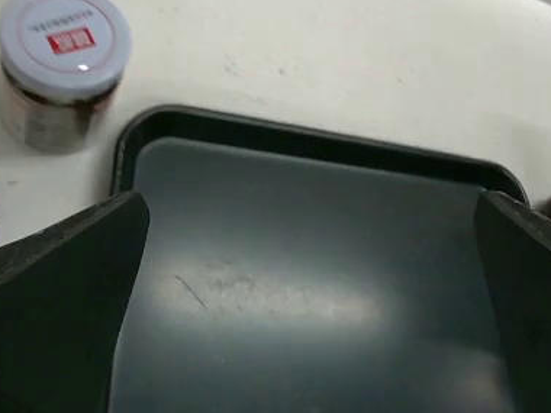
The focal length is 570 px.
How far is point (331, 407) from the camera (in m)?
0.370
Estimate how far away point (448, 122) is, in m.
0.513
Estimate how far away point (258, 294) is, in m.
0.376
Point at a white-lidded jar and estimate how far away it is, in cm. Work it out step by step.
Position in the image: (65, 36)
Edges: (3, 68), (123, 68)
Span in the image = 123 - 3 = 120 px
Actual span: about 5.5 cm
Distance = focal length * actual span / span in the image = 570 * 5.5 / 120 = 26.1 cm
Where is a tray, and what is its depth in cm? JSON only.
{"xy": [311, 338], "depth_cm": 38.1}
